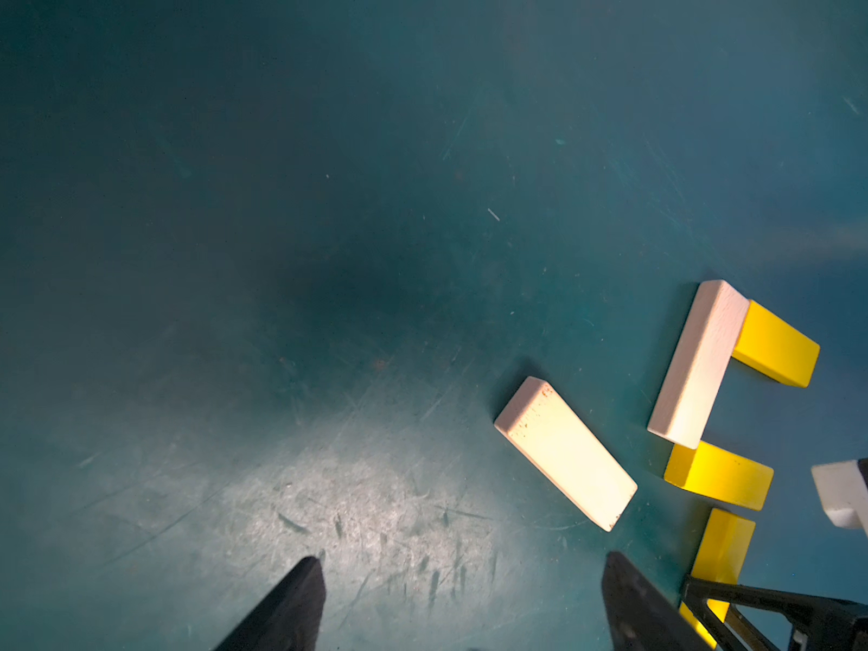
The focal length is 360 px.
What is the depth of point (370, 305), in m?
0.140
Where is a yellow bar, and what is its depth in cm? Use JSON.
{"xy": [773, 349], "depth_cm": 22.5}
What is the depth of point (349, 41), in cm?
12.5
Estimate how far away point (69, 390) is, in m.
0.109
